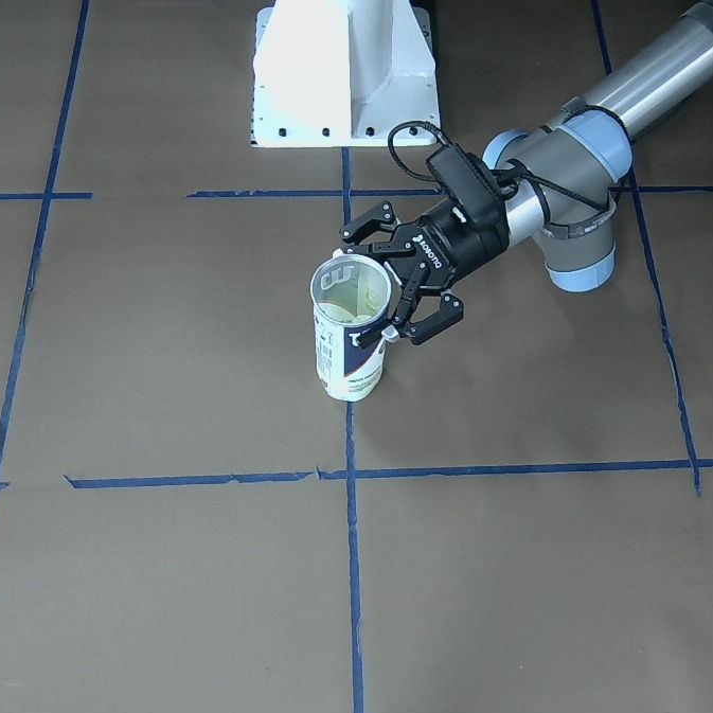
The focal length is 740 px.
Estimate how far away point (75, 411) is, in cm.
84.7
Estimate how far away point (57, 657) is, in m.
0.744
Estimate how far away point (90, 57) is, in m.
1.071
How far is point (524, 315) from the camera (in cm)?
92.8
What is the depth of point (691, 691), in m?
0.747
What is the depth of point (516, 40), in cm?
112.5
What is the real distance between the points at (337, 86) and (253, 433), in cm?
49.7
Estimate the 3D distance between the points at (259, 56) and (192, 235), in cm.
28.8
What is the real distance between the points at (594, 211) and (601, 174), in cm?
3.8
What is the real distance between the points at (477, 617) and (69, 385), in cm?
53.7
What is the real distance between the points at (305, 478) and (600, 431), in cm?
35.0
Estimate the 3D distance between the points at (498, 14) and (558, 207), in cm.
59.1
